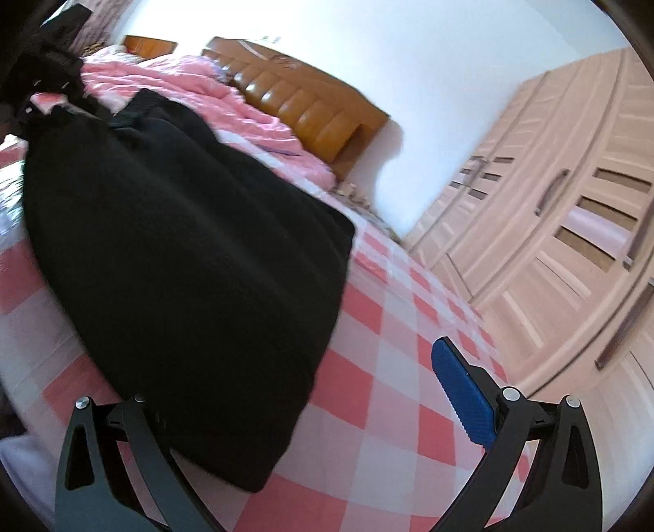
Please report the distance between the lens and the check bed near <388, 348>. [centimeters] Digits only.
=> 23.4
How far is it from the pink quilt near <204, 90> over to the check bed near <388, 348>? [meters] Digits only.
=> 1.517
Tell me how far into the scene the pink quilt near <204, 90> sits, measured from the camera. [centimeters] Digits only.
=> 100.4
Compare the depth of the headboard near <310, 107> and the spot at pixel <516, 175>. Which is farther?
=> headboard near <310, 107>
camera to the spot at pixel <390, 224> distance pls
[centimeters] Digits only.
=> 182.3
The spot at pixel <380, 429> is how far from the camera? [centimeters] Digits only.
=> 15.4
